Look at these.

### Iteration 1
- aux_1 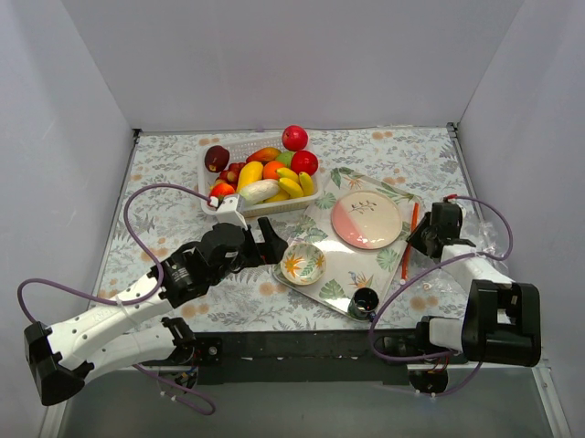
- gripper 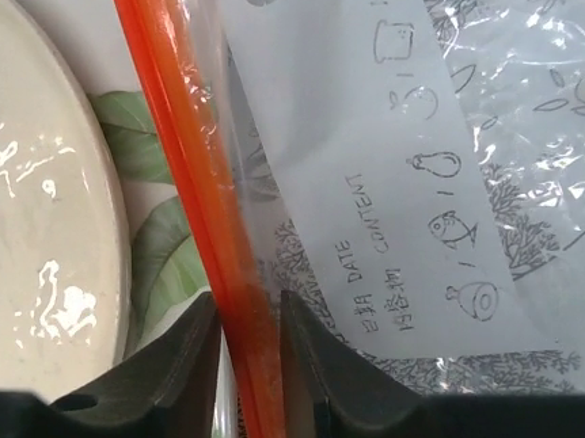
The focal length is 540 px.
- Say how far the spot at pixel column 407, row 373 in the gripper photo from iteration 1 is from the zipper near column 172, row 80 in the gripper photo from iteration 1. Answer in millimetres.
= 106

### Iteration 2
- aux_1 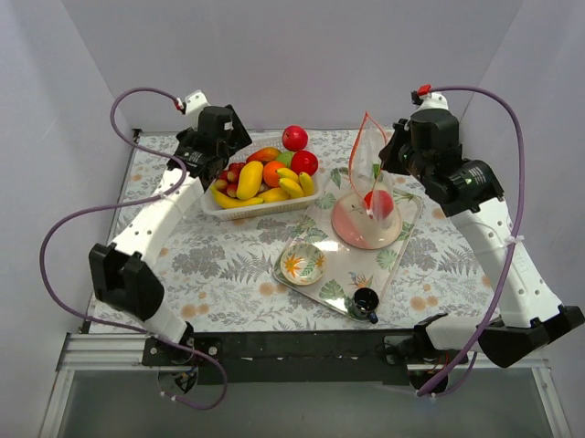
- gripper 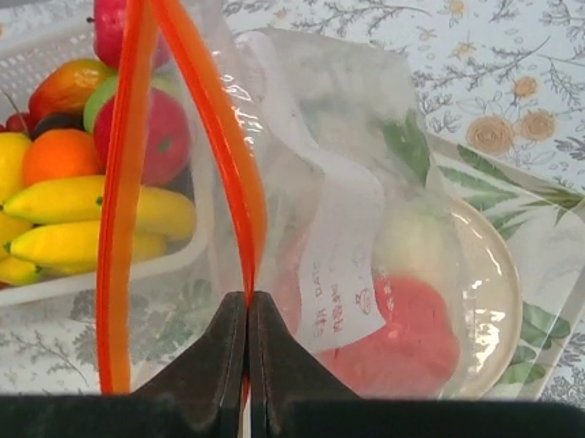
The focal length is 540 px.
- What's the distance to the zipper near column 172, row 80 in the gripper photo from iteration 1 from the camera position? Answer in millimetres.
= 136
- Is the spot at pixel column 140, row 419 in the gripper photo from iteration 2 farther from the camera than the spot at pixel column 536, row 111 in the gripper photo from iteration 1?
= nope
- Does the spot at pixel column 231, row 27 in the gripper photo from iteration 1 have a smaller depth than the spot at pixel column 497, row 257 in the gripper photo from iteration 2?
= yep
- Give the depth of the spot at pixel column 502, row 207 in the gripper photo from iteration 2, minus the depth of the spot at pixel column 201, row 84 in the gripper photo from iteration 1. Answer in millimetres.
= 333
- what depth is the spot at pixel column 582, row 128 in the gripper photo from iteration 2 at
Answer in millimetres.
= 482
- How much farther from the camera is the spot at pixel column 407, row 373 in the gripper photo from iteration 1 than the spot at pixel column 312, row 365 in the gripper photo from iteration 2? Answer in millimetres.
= 66
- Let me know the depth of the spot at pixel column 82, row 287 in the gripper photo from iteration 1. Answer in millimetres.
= 158
